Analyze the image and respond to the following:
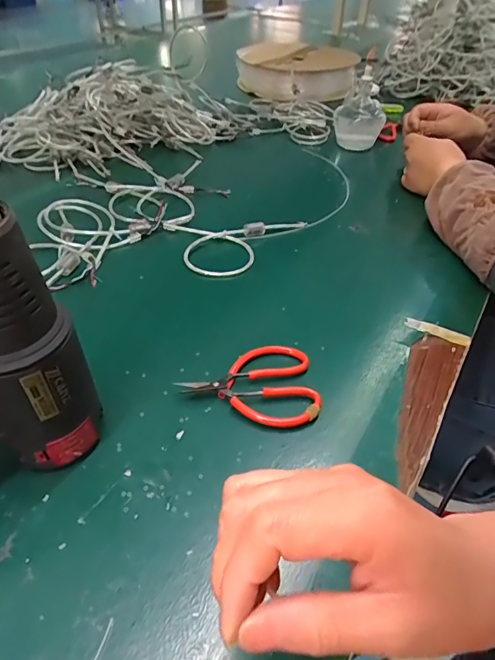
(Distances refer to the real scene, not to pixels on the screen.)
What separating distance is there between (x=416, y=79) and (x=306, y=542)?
1.150 m

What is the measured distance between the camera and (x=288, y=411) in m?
0.365

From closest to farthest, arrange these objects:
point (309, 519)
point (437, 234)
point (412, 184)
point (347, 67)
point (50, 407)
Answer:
point (309, 519), point (50, 407), point (437, 234), point (412, 184), point (347, 67)

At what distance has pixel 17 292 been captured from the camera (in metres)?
0.236

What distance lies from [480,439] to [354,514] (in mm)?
687

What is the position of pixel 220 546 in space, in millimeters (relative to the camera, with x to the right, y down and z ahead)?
(-10, 81, 164)

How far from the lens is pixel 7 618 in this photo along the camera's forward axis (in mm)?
251

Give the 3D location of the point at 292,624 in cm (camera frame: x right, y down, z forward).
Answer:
(1.5, 9.9, 14.8)

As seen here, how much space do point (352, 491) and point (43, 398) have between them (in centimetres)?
20.2

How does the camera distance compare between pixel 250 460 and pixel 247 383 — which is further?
pixel 247 383

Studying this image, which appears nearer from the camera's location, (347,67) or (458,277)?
(458,277)

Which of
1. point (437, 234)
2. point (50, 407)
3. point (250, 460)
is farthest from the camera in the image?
point (437, 234)

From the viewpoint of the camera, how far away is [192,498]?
0.305 m

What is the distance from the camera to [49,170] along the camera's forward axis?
69.8cm

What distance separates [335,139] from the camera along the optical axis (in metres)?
0.795

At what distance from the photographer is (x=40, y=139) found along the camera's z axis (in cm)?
69.0

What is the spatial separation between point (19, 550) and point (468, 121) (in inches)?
32.29

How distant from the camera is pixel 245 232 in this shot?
21.95 inches

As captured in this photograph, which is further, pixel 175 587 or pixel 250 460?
pixel 250 460

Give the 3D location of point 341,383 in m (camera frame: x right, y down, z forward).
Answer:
(0.083, 0.047, 0.387)

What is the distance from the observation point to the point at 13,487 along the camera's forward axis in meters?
0.308

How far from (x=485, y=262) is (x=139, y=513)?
418 millimetres

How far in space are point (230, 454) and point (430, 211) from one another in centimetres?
42.0
